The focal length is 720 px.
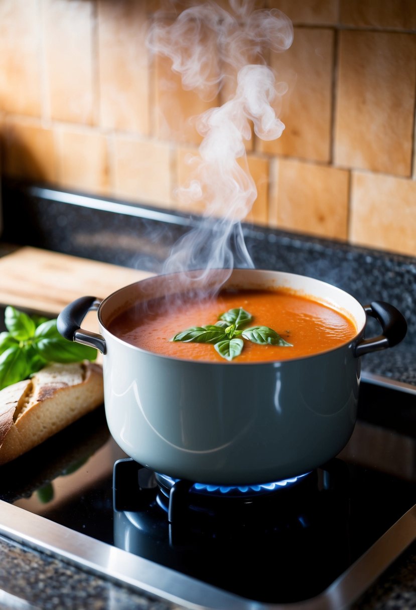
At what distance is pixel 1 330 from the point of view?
53.7 inches

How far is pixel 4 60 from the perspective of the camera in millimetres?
1650

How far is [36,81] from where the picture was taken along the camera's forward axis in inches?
63.9

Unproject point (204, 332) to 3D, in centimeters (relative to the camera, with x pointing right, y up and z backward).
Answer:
(0, -3, -84)

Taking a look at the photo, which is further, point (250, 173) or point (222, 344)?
point (250, 173)

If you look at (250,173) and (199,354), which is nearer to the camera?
(199,354)

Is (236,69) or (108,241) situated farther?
(108,241)

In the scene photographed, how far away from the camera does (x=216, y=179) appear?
57.0 inches

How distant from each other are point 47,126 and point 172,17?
0.44 m

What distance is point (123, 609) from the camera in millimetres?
688

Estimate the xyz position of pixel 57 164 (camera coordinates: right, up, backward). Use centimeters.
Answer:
(-35, 33, -167)

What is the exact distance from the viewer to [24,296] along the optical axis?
1412 millimetres

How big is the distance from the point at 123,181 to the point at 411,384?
0.79 metres

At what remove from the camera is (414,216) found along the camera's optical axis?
1229 mm

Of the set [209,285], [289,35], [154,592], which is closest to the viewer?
[154,592]

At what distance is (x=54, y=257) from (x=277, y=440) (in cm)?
100

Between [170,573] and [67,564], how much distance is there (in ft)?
0.38

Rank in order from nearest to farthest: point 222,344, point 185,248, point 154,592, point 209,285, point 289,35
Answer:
1. point 154,592
2. point 222,344
3. point 209,285
4. point 289,35
5. point 185,248

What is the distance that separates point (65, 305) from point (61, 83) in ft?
1.76

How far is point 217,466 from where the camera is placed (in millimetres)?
752

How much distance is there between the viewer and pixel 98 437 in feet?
3.43

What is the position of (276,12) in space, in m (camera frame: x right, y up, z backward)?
(0.12, 0.51, -1.25)

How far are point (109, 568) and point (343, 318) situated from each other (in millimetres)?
421
